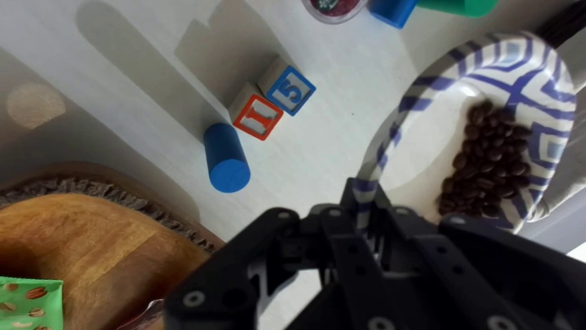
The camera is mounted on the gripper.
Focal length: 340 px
What's the distance from my viewpoint to the blue cylinder located at (227, 158)? Measure in inches.
Answer: 9.1
the depth at the brown wooden dish located at (87, 219)? Measure in inches.
Answer: 10.7
closer one? the spot at pixel (279, 192) / the spot at pixel (304, 83)
Answer: spot at pixel (304, 83)
Would the spot at pixel (304, 236) be farther from the viewpoint than the green packet located at (31, 303)? Reply YES or NO.
Answer: NO
